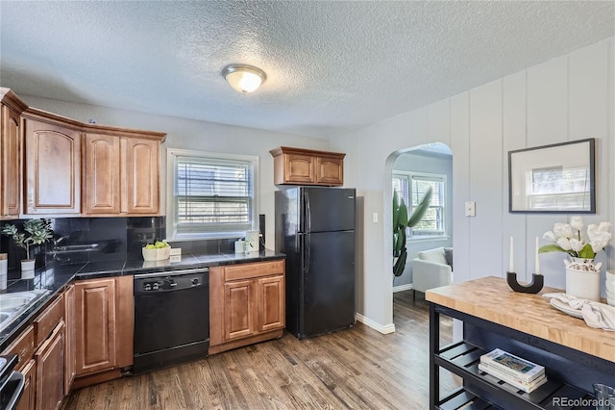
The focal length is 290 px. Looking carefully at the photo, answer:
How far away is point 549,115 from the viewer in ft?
6.64

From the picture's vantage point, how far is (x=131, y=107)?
296cm

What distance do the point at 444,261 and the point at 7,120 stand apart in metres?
5.34

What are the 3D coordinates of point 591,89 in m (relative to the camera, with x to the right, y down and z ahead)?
(1.77, -0.72, 1.83)

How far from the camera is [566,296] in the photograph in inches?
60.4

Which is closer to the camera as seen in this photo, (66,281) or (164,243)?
(66,281)

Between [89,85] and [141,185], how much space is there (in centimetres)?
92

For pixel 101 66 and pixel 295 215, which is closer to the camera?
pixel 101 66

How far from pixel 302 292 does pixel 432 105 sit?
7.71 ft

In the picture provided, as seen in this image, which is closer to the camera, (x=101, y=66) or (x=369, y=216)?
(x=101, y=66)

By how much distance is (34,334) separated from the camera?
5.18ft

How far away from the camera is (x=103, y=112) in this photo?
2.95 meters

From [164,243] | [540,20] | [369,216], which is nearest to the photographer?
[540,20]

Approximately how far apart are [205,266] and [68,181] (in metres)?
1.36

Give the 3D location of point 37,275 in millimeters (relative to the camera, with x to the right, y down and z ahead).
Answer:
(-2128, 558, 2311)

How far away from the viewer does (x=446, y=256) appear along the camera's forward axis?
193 inches

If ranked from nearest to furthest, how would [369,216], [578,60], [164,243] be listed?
[578,60]
[164,243]
[369,216]

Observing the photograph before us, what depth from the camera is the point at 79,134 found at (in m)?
2.58

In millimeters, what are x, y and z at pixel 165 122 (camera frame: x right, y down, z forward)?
(-1575, -913, 3252)

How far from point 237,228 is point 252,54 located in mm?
2198

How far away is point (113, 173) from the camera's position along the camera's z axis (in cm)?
273

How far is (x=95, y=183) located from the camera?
105 inches

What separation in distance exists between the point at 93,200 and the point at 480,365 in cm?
322
